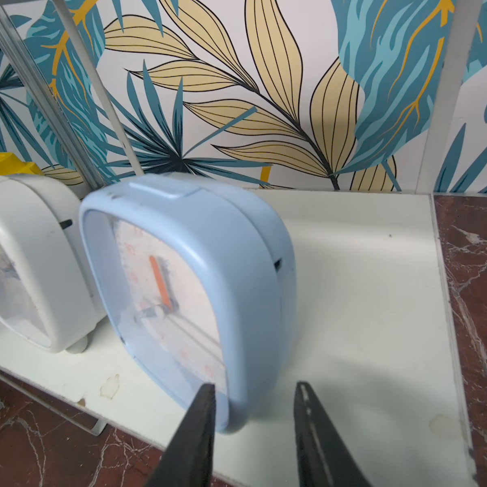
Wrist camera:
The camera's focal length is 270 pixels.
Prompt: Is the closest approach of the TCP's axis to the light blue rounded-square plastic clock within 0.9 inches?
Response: no

